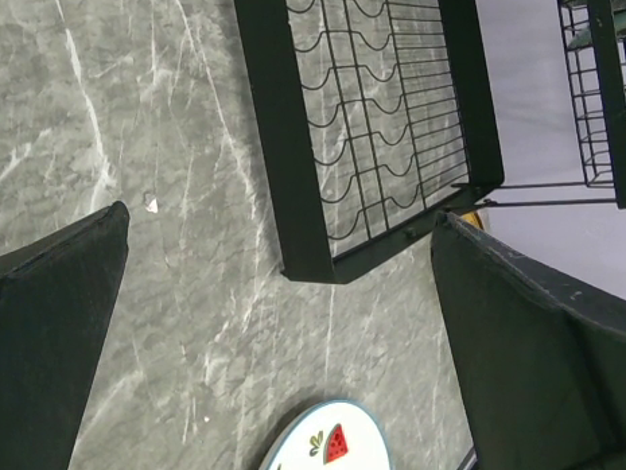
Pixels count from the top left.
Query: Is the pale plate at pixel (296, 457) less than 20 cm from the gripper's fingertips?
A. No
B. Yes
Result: A. No
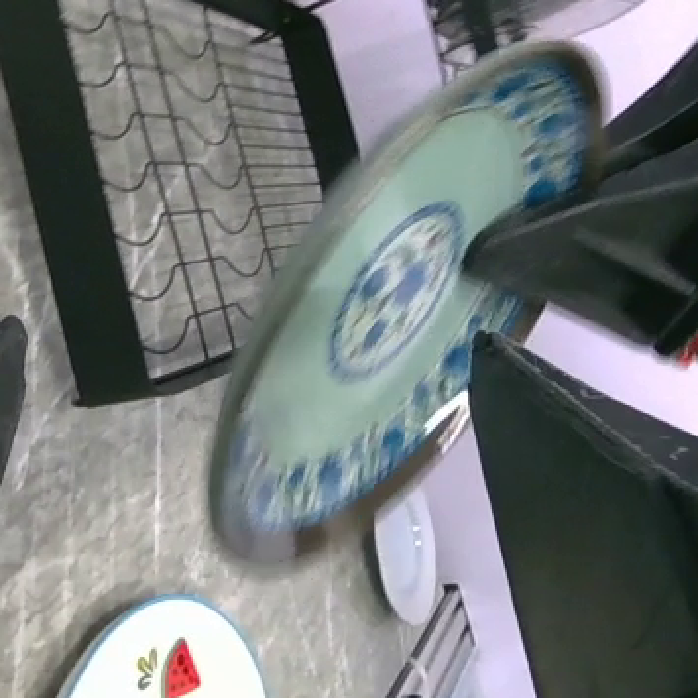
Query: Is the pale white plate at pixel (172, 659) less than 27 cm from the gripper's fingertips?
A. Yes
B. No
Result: B. No
